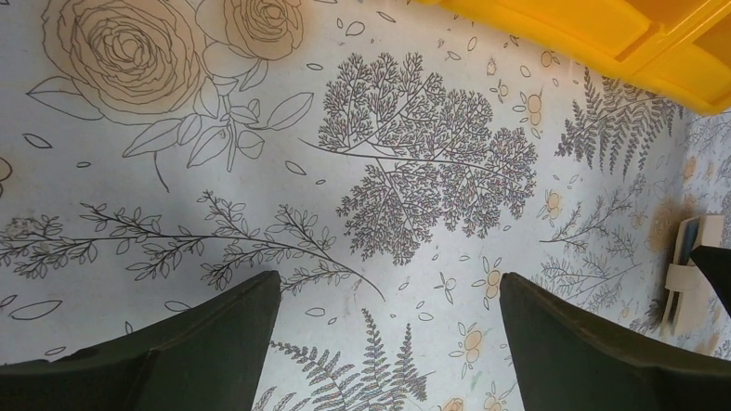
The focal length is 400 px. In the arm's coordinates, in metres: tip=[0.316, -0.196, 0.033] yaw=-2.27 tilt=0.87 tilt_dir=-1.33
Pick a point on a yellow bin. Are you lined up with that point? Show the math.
Yellow bin: pixel (698, 50)
Spot straight below the gripper: (357, 261)
Offset right in the picture ~ 0.169 m
Offset up in the picture ~ 0.097 m
Picture right, in the arm's axes = (cos(yaw), sin(yaw)) = (cos(-2.27), sin(-2.27)) = (-0.644, -0.765)
Picture up, in the arm's axes = (-sin(yaw), cos(yaw)) = (0.765, -0.644)
Move = offset right * picture right + offset up * picture up = 0.169 * (-0.644, -0.765) + 0.097 * (0.765, -0.644) = (-0.035, -0.192) m
New position = tip + move = (0.316, -0.196) + (-0.035, -0.192) = (0.281, -0.388) m
Length of the move = sqrt((-0.035)**2 + (-0.192)**2) = 0.195 m
Lined up (within 0.02 m)? 0.195 >= 0.02, so no
